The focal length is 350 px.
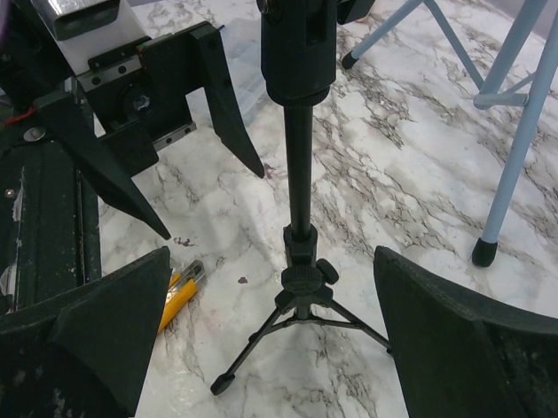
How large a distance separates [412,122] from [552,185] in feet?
0.586

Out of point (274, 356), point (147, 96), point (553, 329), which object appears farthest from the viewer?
point (274, 356)

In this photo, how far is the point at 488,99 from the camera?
0.378 metres

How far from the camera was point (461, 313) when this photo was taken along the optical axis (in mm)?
76

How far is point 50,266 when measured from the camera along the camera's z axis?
378 millimetres

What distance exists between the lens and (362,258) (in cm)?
35.8

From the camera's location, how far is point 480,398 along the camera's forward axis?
0.069m

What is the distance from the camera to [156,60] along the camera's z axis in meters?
0.258

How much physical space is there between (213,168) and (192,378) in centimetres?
24.3

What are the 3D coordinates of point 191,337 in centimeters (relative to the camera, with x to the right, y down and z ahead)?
(-8.2, 12.1, 32.4)

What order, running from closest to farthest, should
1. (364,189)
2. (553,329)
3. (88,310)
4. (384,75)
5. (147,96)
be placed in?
(553,329)
(88,310)
(147,96)
(364,189)
(384,75)

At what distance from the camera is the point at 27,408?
0.070 m

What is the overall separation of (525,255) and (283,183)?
26.9 cm

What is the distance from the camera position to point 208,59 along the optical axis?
267mm

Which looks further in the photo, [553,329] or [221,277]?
[221,277]

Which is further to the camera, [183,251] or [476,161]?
[476,161]

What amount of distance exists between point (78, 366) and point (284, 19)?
10.0 cm

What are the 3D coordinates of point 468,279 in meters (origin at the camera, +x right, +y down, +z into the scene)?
(0.187, 0.069, 0.337)

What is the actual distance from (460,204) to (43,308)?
1.316ft

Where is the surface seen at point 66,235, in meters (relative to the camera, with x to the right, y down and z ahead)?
(-0.244, 0.030, 0.400)

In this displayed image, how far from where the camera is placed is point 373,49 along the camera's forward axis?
1.865 feet

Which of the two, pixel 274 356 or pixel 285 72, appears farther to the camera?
pixel 274 356

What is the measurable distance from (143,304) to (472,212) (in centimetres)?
36.9
